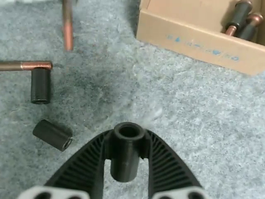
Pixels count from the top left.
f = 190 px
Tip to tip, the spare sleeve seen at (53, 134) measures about 4cm.
